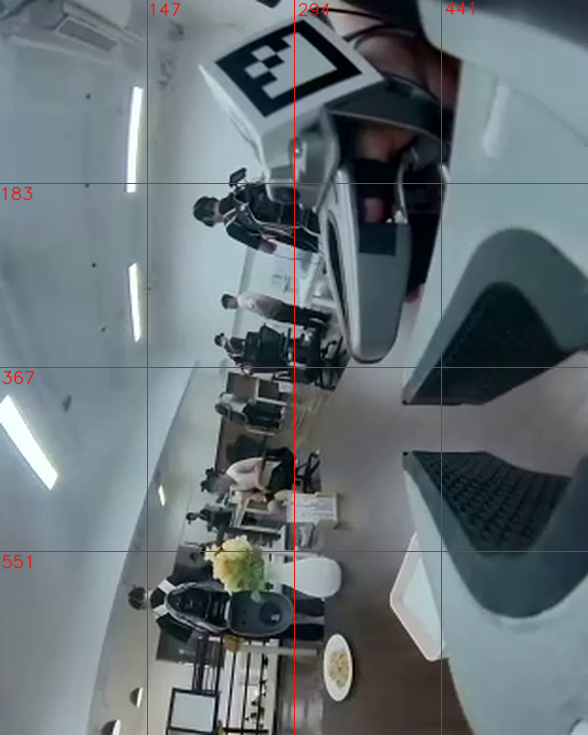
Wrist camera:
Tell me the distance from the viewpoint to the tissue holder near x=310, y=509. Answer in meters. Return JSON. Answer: {"answer_m": 0.75}
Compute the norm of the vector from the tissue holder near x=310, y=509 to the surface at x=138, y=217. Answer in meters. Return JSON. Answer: {"answer_m": 4.79}
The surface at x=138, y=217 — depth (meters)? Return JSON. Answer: {"answer_m": 3.86}
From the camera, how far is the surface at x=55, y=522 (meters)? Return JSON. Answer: {"answer_m": 2.50}
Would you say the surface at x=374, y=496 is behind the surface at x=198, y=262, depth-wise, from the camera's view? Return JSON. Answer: {"answer": false}
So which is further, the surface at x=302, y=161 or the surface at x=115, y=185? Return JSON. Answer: {"answer": "surface at x=115, y=185"}
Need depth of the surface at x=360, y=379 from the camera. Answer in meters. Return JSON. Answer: {"answer_m": 0.85}
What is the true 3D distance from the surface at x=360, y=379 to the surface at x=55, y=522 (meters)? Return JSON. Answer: {"answer_m": 4.05}
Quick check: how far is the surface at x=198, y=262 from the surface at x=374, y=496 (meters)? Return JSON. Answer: {"answer_m": 4.57}
